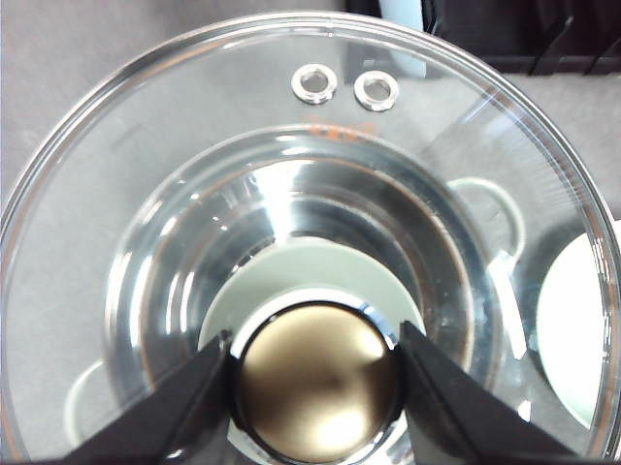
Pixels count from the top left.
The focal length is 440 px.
[request] I'm wondering how far the point at (497, 425) is from the point at (37, 385). Report lengths in inches. Reply in plain English.
[reply] It's about 6.6 inches.
[request] What's the straight distance from the point at (249, 345) over to the point at (54, 190)? Report lengths in inches. Reply in plain English.
[reply] Best guess: 4.3 inches.
[request] Say the depth of the point at (497, 425). Report lengths in inches. Reply in plain English.
[reply] 3.1 inches from the camera.
